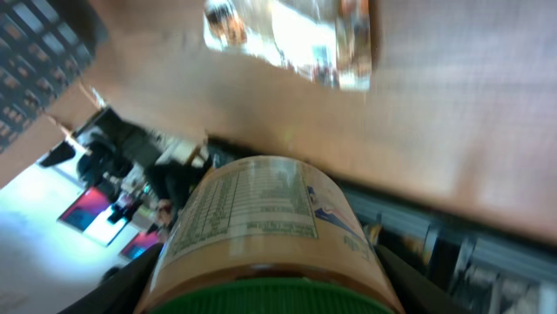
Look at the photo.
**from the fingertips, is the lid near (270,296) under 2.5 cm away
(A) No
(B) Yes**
A

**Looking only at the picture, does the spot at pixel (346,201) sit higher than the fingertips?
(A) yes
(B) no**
A

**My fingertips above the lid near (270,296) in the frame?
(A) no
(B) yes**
B

